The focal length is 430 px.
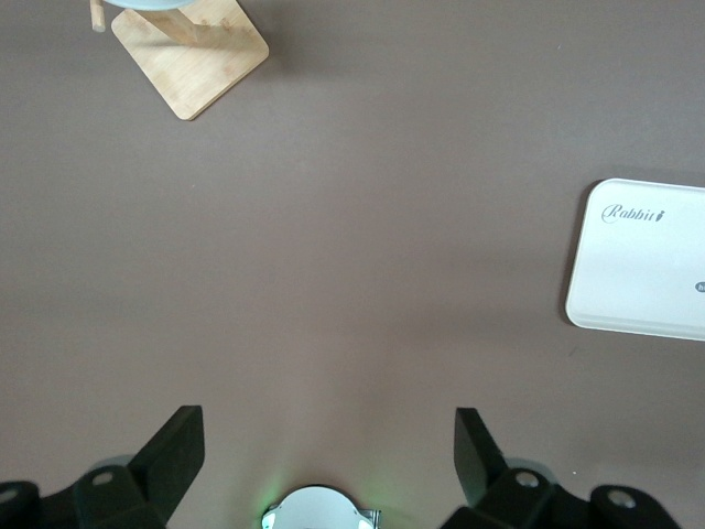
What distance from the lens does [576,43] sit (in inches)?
22.53

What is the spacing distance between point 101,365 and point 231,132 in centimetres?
42.6

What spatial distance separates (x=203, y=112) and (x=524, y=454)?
72.3 cm

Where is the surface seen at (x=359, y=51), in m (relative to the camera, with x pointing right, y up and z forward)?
(0.005, 0.299, 0.583)

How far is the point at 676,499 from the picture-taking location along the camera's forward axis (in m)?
0.695

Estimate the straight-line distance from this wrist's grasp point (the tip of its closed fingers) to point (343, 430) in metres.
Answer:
0.563

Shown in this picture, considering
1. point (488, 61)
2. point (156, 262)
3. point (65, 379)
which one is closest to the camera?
point (488, 61)

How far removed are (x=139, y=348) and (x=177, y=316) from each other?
86 mm

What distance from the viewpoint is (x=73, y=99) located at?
23.89 inches

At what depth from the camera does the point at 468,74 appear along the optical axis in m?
0.584

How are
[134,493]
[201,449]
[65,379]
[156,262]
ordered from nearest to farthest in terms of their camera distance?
[134,493] < [201,449] < [156,262] < [65,379]

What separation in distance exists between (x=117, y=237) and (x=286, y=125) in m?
0.309

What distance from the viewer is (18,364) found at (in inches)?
27.04

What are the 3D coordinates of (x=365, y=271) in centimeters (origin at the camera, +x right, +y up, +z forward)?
(1.4, -0.4, 64.0)

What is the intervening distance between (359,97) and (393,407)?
1.544 ft

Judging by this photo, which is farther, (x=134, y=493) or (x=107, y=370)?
(x=107, y=370)

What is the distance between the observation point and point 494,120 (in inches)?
23.40

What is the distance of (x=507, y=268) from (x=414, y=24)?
14.36 inches

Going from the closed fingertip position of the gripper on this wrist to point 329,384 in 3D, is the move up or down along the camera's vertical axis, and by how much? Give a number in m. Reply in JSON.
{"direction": "down", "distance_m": 0.120}

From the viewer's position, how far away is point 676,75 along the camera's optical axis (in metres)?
0.576

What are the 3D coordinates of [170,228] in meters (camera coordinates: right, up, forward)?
(-0.278, 0.061, 0.638)

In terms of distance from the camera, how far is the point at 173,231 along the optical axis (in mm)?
638

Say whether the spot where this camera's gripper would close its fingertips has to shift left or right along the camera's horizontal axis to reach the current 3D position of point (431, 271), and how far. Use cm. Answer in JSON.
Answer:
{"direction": "right", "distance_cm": 12.2}

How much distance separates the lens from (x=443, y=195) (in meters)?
0.616

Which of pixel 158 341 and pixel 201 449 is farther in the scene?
pixel 158 341

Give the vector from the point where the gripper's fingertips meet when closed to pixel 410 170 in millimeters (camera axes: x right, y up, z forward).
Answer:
(88, 204, 446)

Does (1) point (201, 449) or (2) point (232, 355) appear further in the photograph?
(2) point (232, 355)
